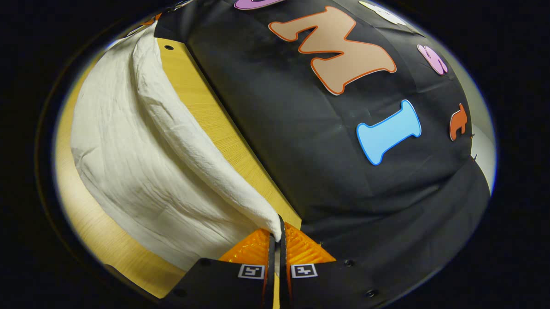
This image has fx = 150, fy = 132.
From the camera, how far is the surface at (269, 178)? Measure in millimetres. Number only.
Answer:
566
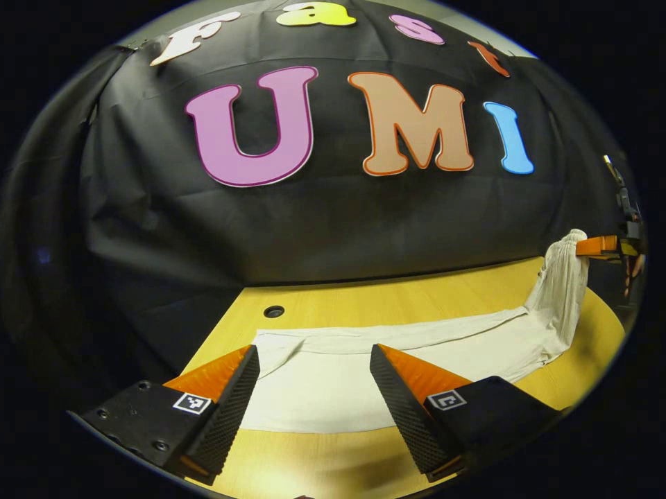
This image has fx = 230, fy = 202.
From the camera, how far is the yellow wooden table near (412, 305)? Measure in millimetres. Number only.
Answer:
500
